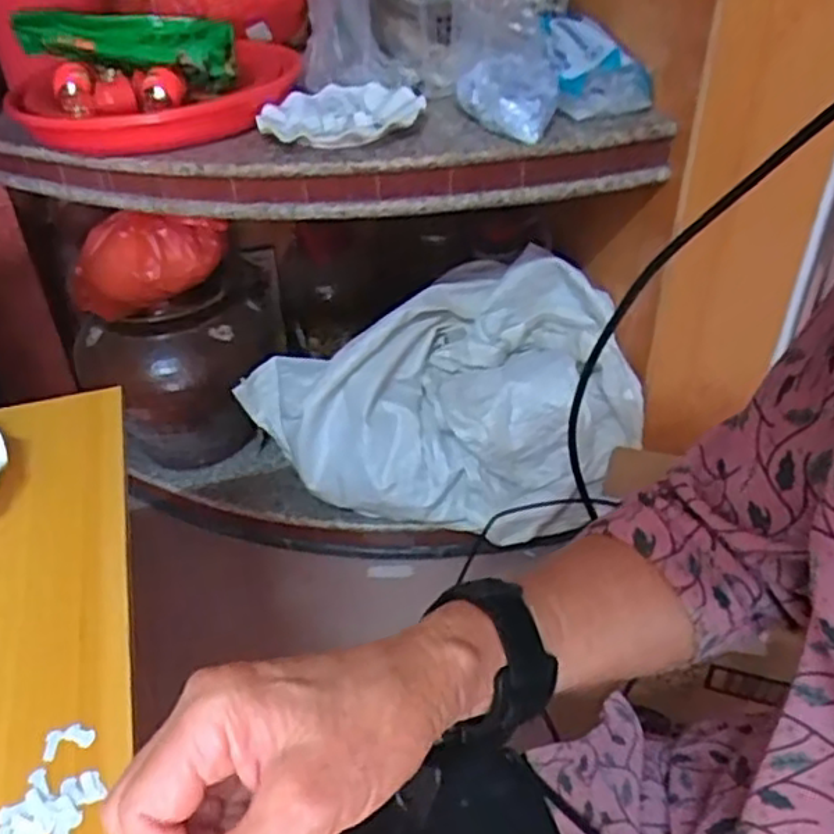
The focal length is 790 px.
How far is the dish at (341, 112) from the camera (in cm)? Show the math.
Edge pixels: (256, 120), (424, 111)
Physical span ≈ 18.9 cm
Span in pixels = √((424 - 256)² + (120 - 111)²) = 168 px
Depth = focal length × physical span / span in pixels = 790 × 18.9 / 168 = 88.9 cm
